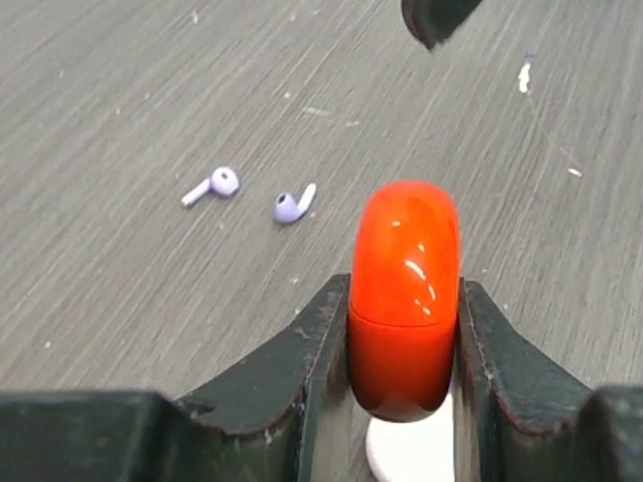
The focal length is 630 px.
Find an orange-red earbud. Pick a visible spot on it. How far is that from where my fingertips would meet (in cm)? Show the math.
Where the fingertips would meet: pixel (397, 290), depth ≈ 14.9 cm
Orange-red earbud: pixel (404, 273), depth ≈ 11.0 cm
Ahead = object depth - fingertip depth = 11.0 - 14.9 = -3.9 cm
Right of the fingertips ≈ 0.2 cm
Down from the fingertips ≈ -0.7 cm
Total distance = sqrt(ahead^2 + right^2 + down^2) = sqrt((-3.9)^2 + 0.2^2 + (-0.7)^2) = 4.0 cm
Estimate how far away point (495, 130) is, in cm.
40.9
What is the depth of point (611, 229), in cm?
36.4
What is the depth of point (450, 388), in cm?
12.0
